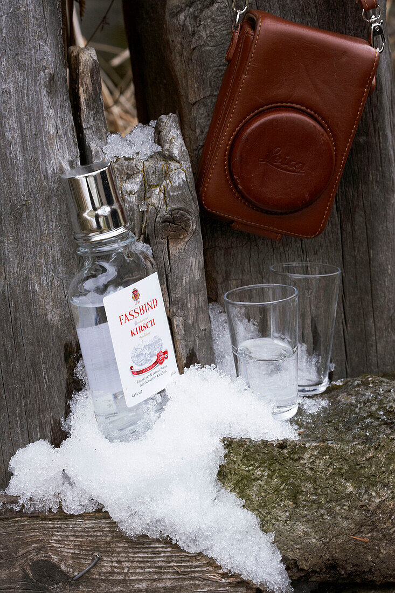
The camera's distance to the bottle of kirsch at (117,309) comes out to forty centimetres.
From the viewpoint of this photo, the spot at (1,266) is forty-one centimetres away.
The silver metal bottle cap at (95,202) has a depth from the camera of thirty-eight centimetres.
The Euclidean distance from the silver metal bottle cap at (95,202) to the drinking glass at (266,342) measures thirteen centimetres.
The camera's distance to the brown leather camera case at (283,125) comes out to forty-two centimetres.
By my estimate, the drinking glass at (266,342) is forty-four centimetres from the camera.
The spot at (1,389) sits forty-two centimetres from the camera.
Seen from the camera, the spot at (235,140) lies at a depth of forty-three centimetres.
